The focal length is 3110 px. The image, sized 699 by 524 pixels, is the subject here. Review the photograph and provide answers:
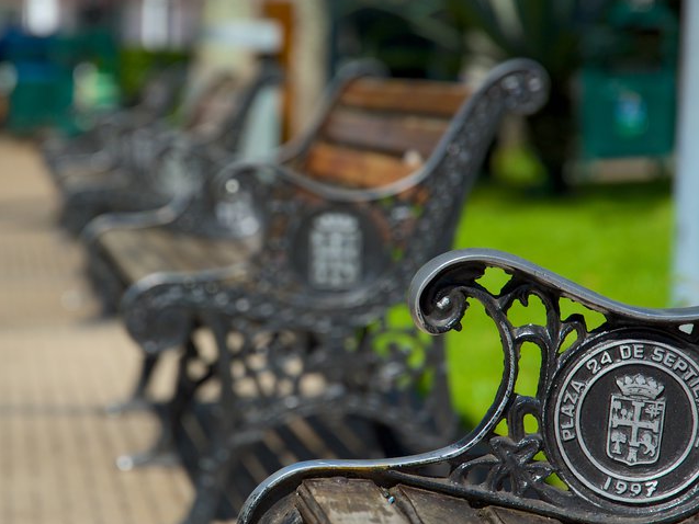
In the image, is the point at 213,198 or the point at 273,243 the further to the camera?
the point at 213,198

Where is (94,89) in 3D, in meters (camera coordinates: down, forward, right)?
(-2.22, 39.76, -3.26)

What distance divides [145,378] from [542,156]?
32.4 feet

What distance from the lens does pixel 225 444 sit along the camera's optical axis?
301 inches

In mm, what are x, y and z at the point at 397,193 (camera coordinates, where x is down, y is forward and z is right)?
(-175, 7944, 123)

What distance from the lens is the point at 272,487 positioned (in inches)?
190

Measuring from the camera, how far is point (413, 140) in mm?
8529

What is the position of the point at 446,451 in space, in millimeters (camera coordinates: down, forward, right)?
(297, 4881, 152)

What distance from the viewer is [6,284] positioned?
16595 mm

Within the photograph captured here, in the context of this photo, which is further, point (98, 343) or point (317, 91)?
point (317, 91)

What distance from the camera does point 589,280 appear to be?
511 inches

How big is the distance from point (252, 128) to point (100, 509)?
785 cm

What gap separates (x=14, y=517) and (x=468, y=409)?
2.15m

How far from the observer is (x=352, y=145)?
9.62m

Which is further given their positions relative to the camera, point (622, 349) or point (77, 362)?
point (77, 362)

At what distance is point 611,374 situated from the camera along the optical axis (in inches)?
197

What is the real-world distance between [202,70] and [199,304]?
65.0ft

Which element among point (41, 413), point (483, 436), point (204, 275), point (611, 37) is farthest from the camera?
point (611, 37)

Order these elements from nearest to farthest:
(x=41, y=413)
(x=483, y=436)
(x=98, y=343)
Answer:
(x=483, y=436)
(x=41, y=413)
(x=98, y=343)

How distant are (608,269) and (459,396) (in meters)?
3.70

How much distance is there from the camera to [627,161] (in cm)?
2901

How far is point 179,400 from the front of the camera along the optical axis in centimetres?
918

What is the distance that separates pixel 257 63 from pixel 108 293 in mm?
5227
